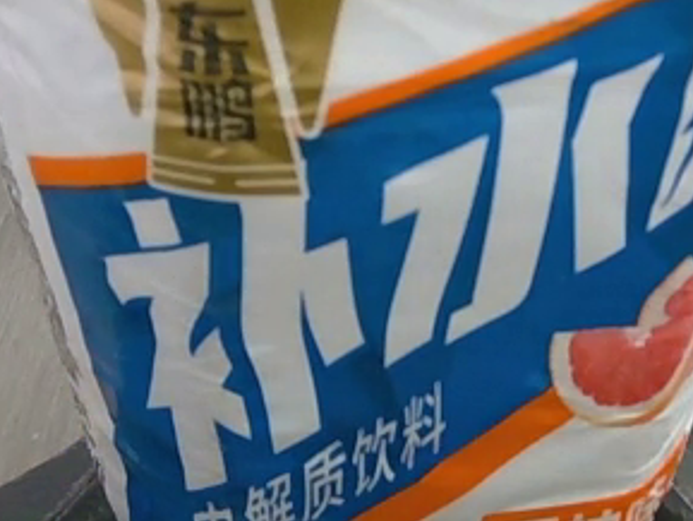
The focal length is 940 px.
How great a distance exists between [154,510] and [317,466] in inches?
0.53

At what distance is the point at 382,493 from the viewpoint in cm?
7.1

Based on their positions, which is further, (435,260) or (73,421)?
(73,421)

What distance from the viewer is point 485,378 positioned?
6.5 cm

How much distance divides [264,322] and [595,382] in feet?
0.080

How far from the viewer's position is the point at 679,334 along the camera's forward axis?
0.066 m

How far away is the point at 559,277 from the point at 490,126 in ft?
0.040

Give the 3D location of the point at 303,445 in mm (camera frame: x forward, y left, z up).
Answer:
(67, 3, -13)

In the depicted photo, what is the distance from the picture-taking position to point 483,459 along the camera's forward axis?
70 millimetres

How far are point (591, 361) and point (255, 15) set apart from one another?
1.31 inches

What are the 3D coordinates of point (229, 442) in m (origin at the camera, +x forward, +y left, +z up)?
(0.067, 0.008, -0.013)

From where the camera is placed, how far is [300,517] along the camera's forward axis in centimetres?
7.2

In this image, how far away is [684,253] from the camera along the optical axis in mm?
62

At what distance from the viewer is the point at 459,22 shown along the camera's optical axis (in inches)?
2.02

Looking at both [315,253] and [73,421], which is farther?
[73,421]

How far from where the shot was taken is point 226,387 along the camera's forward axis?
6.4cm

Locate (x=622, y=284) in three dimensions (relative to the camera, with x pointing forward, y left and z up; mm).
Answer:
(62, -18, -2)

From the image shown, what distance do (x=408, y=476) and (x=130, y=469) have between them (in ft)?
0.067

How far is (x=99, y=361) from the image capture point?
0.064 metres

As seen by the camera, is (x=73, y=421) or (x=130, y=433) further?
(x=73, y=421)
